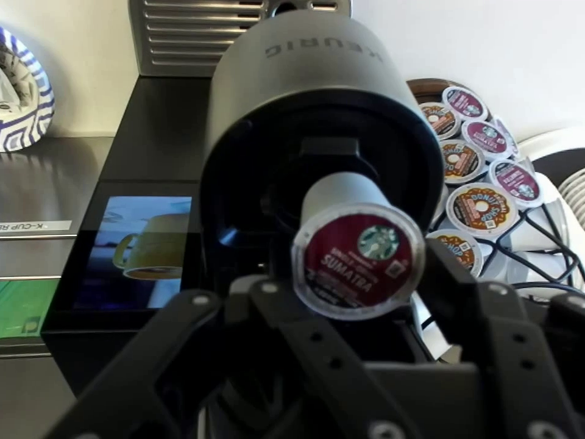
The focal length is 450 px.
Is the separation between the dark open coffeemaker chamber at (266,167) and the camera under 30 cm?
yes
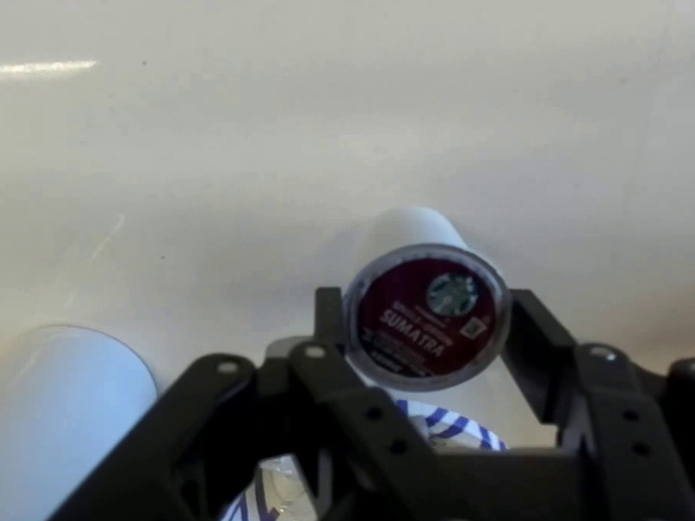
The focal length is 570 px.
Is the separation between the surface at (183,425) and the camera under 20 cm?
yes
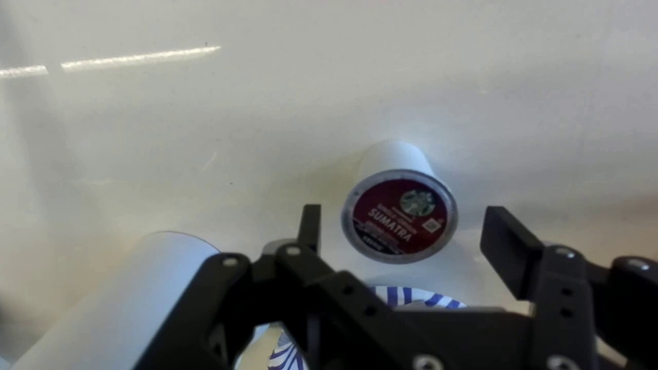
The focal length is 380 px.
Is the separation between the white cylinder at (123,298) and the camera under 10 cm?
no
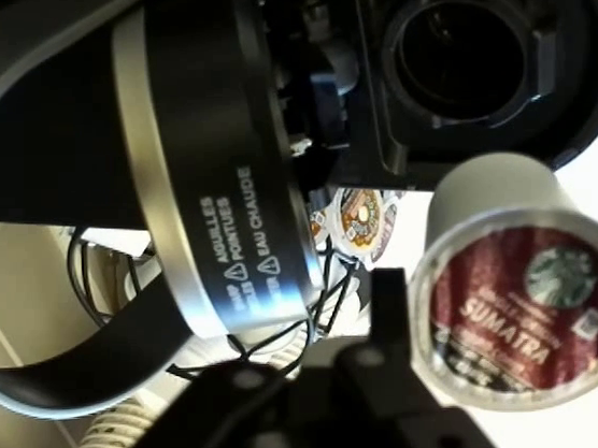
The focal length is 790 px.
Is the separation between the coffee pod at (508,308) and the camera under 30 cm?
yes
